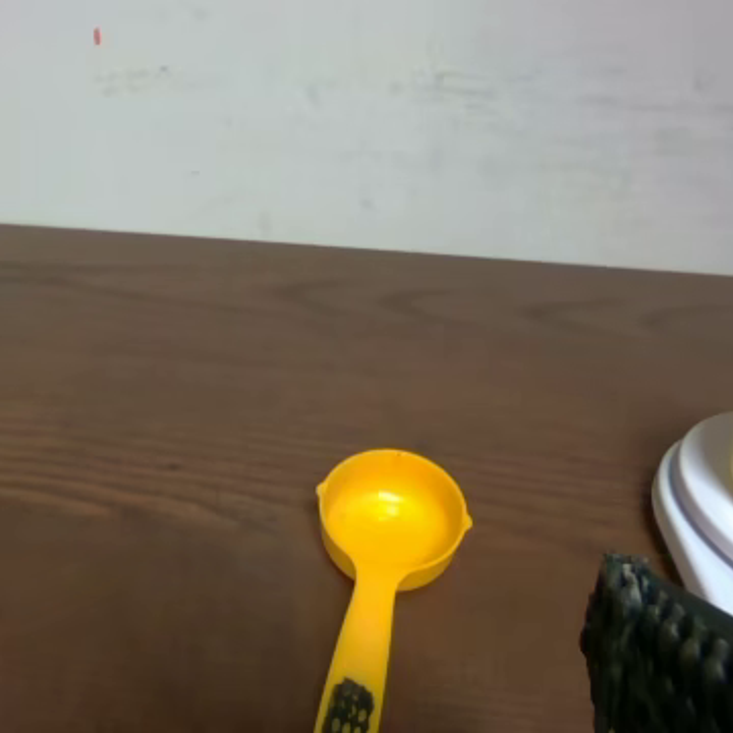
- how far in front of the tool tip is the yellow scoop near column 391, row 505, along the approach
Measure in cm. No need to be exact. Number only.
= 18
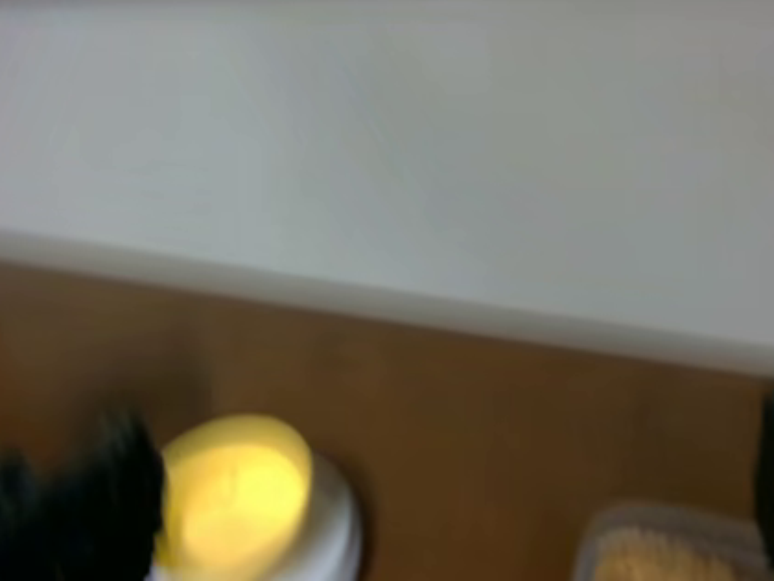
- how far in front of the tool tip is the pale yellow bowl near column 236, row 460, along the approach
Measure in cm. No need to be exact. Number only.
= 25
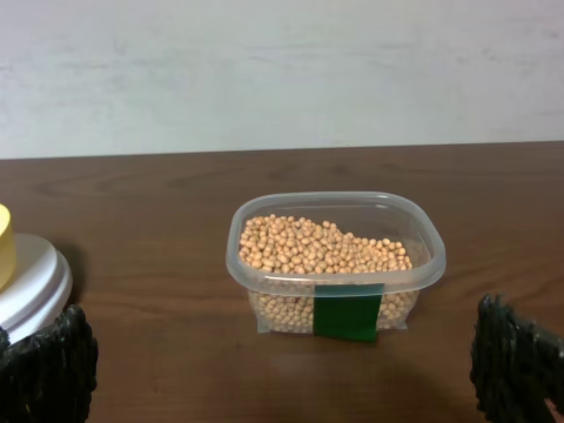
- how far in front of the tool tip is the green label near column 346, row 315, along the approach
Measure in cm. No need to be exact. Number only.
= 14
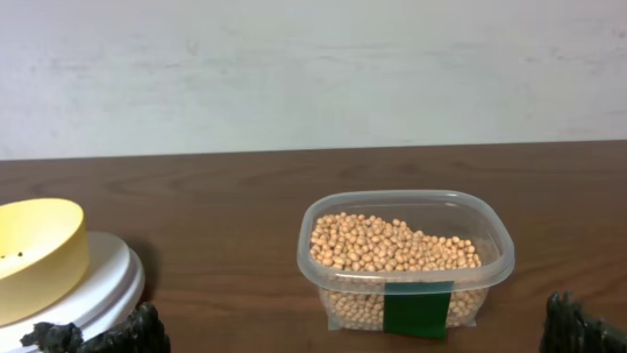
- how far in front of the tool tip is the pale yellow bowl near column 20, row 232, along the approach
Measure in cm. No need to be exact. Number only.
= 21
